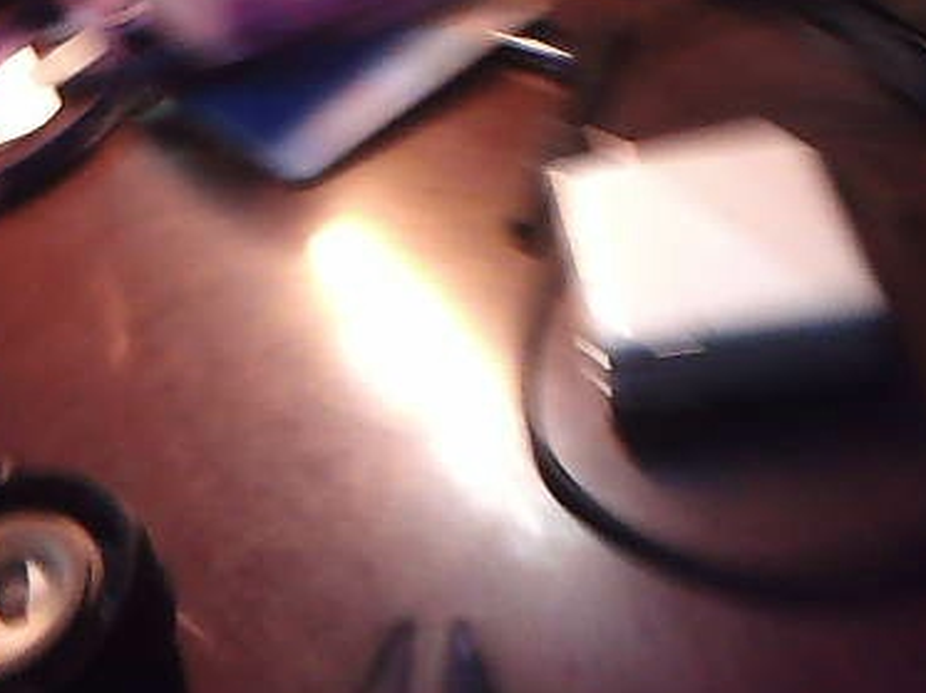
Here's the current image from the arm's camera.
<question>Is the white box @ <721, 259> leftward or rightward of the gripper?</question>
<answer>right</answer>
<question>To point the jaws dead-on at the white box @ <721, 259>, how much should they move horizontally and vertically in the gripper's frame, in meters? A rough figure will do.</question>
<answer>right 0.06 meters / down 0.10 meters</answer>
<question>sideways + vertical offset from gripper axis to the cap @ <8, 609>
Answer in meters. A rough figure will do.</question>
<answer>left 0.11 meters / down 0.13 meters</answer>
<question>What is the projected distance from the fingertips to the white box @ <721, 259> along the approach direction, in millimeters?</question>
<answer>208 millimeters</answer>
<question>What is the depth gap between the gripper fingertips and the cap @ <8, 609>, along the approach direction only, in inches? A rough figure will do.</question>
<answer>4 inches</answer>
